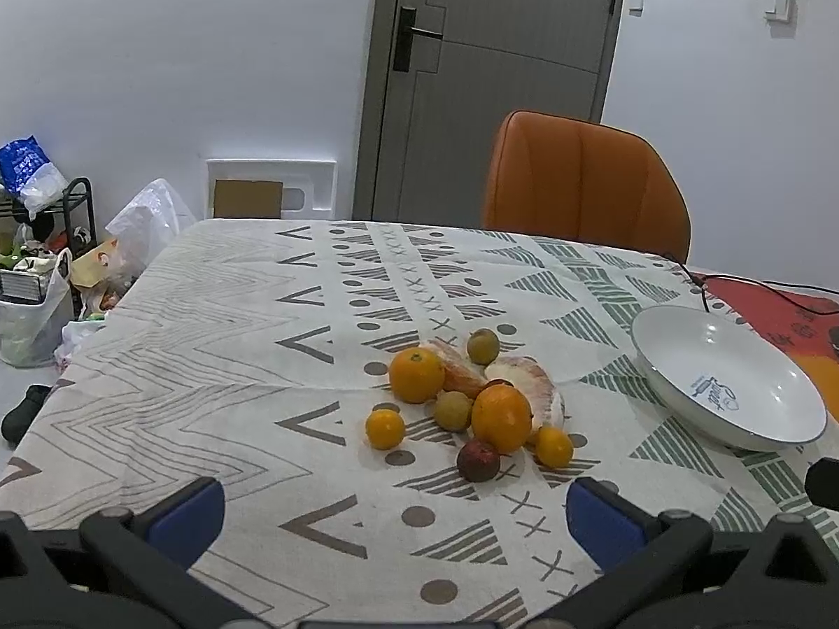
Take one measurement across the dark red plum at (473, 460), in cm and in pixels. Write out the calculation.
Physical size ≈ 2.8 cm
Edges: (457, 454), (499, 472)
Size in pixels = √((499 - 457)² + (472 - 454)²) = 46 px
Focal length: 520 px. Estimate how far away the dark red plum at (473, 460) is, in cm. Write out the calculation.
Depth = focal length · physical size / size in pixels = 520 · 2.8 / 46 = 31.7 cm
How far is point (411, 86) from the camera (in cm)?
163.6
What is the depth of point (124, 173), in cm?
163.5
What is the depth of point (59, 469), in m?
0.260
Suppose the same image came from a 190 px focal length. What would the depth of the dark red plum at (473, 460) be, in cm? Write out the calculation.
Depth = focal length · physical size / size in pixels = 190 · 2.8 / 46 = 11.6 cm
